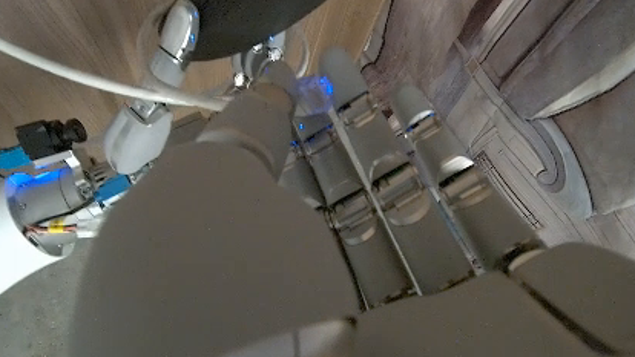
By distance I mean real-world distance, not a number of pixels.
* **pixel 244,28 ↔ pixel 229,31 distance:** 0.01m
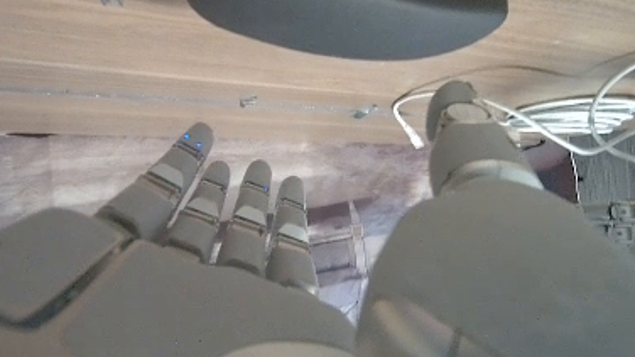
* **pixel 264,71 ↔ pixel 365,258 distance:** 0.54m
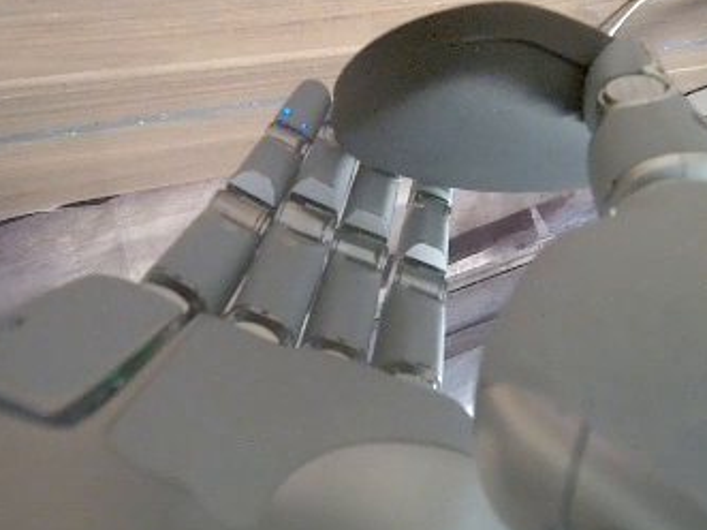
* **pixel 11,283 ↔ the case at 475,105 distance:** 0.61m
